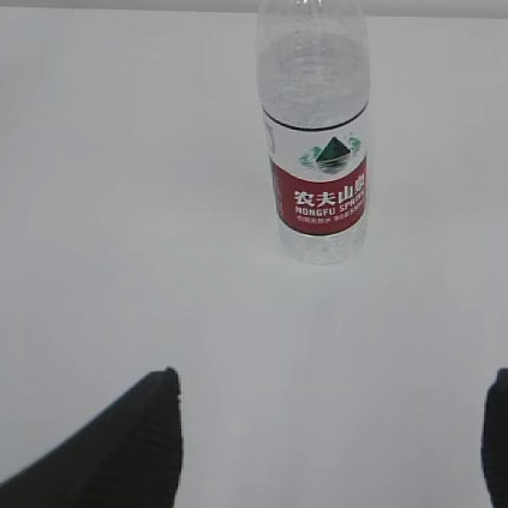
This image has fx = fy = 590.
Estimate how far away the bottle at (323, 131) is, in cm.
36.1
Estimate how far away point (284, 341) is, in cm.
40.1
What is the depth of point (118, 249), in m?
0.452
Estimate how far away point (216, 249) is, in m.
0.450
